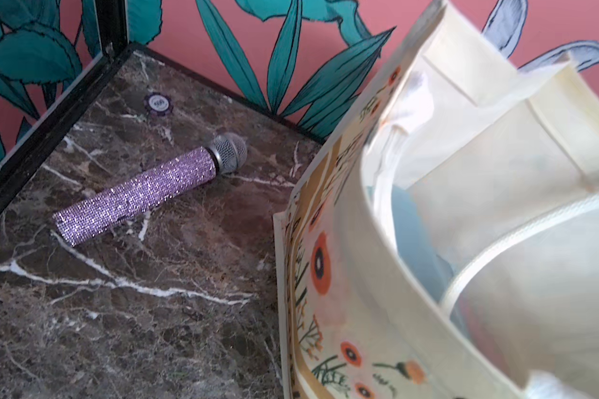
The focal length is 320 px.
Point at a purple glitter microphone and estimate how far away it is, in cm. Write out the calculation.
Location: (154, 193)
Endpoints: (59, 234), (246, 144)
Apparent span = √((246 - 59)² + (234 - 144)²) = 208 px
Actual span ≈ 23.5 cm
Distance = focal length × actual span / apparent span = 320 × 23.5 / 208 = 36.2 cm
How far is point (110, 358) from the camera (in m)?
0.32
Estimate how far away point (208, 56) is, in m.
0.52
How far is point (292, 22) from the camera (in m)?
0.45
